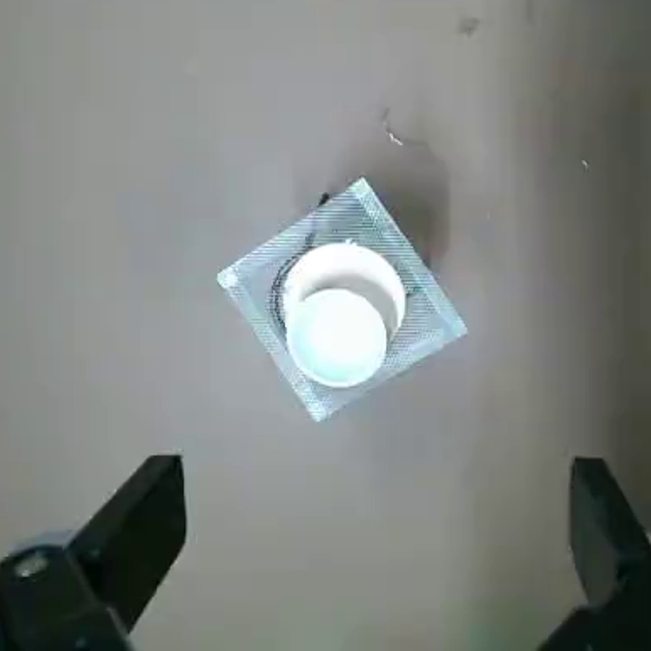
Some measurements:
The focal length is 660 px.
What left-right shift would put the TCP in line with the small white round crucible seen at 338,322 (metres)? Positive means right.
-0.047
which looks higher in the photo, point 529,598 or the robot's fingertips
the robot's fingertips
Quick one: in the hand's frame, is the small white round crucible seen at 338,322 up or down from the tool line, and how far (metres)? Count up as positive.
-0.028
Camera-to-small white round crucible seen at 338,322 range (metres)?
0.428
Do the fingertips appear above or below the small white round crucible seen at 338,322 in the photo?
below
